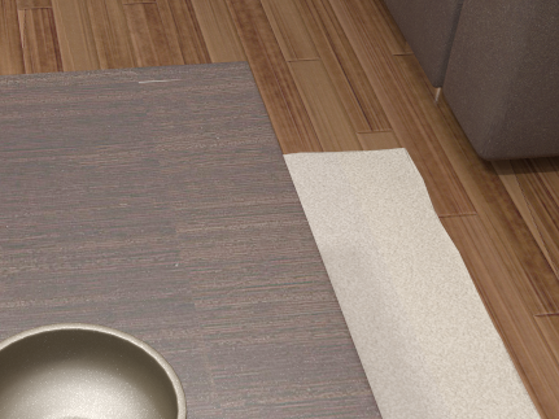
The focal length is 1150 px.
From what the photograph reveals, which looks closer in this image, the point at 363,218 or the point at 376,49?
the point at 363,218

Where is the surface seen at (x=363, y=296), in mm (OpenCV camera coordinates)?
(153, 160, 2134)

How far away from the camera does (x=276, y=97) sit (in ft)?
8.54

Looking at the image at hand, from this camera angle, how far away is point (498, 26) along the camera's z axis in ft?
7.43

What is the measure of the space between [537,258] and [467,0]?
21.1 inches

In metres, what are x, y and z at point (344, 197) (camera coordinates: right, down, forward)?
(0.13, -0.02, 2.34)

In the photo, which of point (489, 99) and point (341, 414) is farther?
point (489, 99)

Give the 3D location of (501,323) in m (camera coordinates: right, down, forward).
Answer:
(0.40, 0.21, 2.14)

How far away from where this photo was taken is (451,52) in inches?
97.8

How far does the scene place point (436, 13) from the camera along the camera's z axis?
255 centimetres

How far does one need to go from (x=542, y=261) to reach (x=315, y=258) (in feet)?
3.32

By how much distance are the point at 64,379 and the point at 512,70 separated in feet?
4.43

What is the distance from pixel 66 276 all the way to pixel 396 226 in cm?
110

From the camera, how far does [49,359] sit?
1153 mm

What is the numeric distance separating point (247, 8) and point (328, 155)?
1.97 feet

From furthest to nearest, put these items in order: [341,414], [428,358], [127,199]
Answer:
1. [428,358]
2. [127,199]
3. [341,414]

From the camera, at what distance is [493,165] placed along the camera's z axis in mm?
2494

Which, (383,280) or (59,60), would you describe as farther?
(59,60)

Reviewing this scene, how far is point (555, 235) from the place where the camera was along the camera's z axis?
92.1 inches

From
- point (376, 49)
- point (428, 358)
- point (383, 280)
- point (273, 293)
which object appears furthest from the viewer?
point (376, 49)

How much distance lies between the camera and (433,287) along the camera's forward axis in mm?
2172

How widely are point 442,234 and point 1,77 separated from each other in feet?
3.35

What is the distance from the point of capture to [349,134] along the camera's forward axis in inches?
99.4
